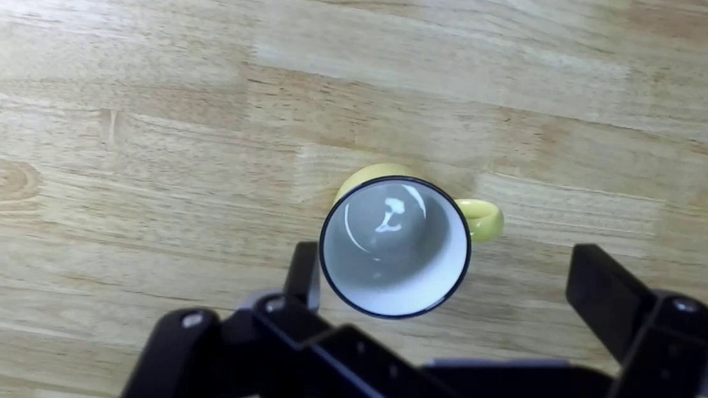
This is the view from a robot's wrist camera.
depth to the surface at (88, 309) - 0.40 m
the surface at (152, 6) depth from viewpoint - 0.34 m
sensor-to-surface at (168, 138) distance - 0.36 m
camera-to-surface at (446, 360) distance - 0.41 m
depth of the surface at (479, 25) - 0.34 m
